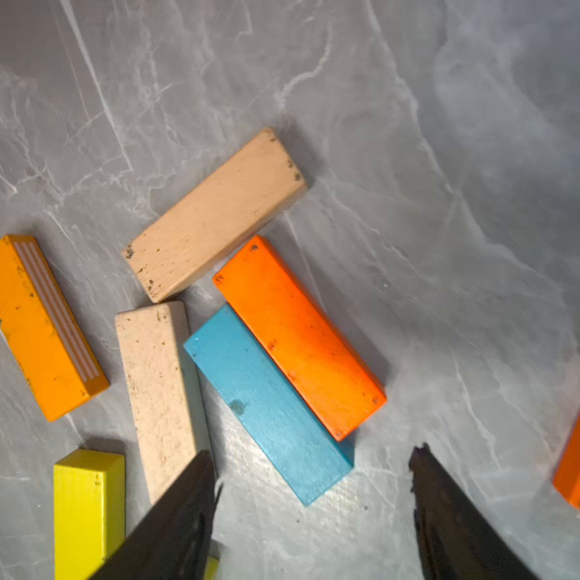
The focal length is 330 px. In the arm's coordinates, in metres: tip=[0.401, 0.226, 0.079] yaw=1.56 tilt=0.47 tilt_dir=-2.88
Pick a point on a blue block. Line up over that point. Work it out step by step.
Blue block: pixel (307, 456)
Spot straight below the gripper: (332, 403)
Error right in the image ~ -0.012 m
Error up in the image ~ -0.023 m
Image right, in the arm's axes = (cos(yaw), sin(yaw)) = (cos(1.56), sin(1.56)) = (0.011, 1.000)
Image up, in the arm's axes = (-sin(yaw), cos(yaw)) = (-1.000, 0.011)
Move = error right * image right + error up * image up = -0.012 * (0.011, 1.000) + (-0.023) * (-1.000, 0.011) = (0.023, -0.012) m
New position = tip + move = (0.401, 0.226) + (0.023, -0.012) = (0.424, 0.214) m
Distance to move = sqrt(0.023**2 + (-0.012)**2) = 0.026 m
Already lined up (within 0.02 m)? 0.026 >= 0.02, so no
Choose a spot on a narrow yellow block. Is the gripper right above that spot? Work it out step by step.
Narrow yellow block: pixel (88, 472)
Spot straight below the gripper: (332, 403)
Error right in the image ~ -0.123 m
Error up in the image ~ -0.039 m
Image right, in the arm's axes = (cos(yaw), sin(yaw)) = (cos(1.56), sin(1.56)) = (0.011, 1.000)
Image up, in the arm's axes = (-sin(yaw), cos(yaw)) = (-1.000, 0.011)
Move = error right * image right + error up * image up = -0.123 * (0.011, 1.000) + (-0.039) * (-1.000, 0.011) = (0.038, -0.123) m
New position = tip + move = (0.401, 0.226) + (0.038, -0.123) = (0.439, 0.103) m
Distance to move = sqrt(0.038**2 + (-0.123)**2) = 0.129 m
Lined up (within 0.02 m)? 0.129 >= 0.02, so no
